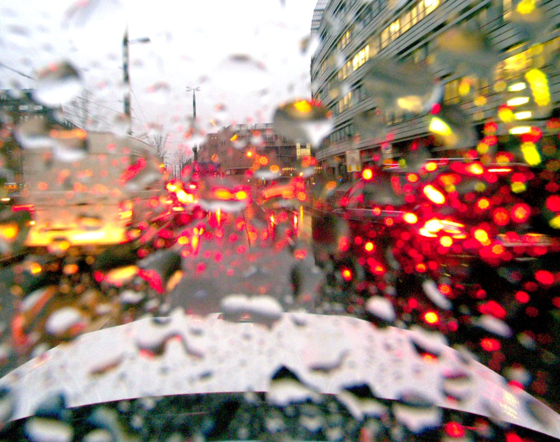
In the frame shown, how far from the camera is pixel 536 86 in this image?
14.1 metres

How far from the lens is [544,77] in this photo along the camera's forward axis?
46.0 ft

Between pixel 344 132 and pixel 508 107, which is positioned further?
pixel 344 132

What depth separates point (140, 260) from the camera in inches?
235

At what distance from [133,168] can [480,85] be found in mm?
14289

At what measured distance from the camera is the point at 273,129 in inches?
2169

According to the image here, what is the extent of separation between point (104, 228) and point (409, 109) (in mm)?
21805

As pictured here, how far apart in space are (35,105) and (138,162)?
6.65ft

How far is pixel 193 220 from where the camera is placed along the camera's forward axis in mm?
13927

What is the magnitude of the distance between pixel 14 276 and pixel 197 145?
79.0 ft

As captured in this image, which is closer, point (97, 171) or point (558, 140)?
point (97, 171)

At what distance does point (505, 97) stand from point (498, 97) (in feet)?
0.79

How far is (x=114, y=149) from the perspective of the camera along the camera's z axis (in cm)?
579

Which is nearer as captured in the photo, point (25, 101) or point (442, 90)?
point (25, 101)

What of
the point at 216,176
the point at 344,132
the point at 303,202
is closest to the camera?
the point at 216,176

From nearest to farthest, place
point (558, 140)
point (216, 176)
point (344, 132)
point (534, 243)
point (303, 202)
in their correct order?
point (534, 243) → point (558, 140) → point (216, 176) → point (344, 132) → point (303, 202)

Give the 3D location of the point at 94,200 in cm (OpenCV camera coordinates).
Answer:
(-327, -35, 573)

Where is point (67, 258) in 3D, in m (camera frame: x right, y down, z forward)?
(-3.69, 0.65, 5.71)

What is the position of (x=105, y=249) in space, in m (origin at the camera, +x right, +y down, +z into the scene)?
(-3.07, 0.49, 5.84)

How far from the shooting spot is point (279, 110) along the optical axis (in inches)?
2138

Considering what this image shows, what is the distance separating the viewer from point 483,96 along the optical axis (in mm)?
14624

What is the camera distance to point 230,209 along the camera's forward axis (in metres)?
29.4

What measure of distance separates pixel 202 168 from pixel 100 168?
23387 millimetres
